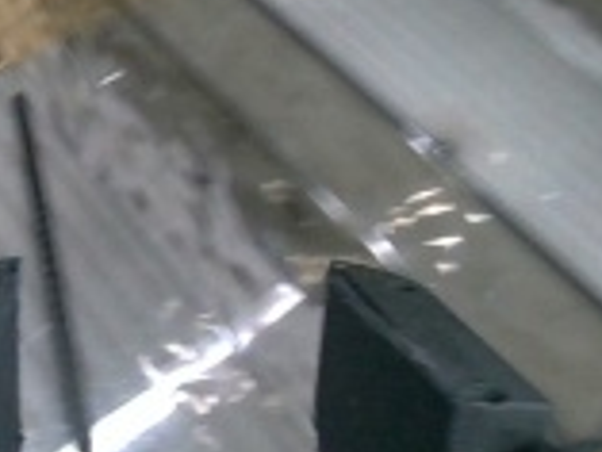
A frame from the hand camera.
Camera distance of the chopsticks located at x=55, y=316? 22.7 centimeters
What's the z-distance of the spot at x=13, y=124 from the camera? 26.2 centimeters
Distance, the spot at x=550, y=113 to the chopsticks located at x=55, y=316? 19.0 centimeters
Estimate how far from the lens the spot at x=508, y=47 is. 33.6 centimeters
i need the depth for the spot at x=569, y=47 34.0 centimeters
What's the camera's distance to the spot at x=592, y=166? 31.0 centimeters
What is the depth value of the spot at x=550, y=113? 32.0 centimeters
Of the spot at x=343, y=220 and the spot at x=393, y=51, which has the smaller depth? the spot at x=343, y=220
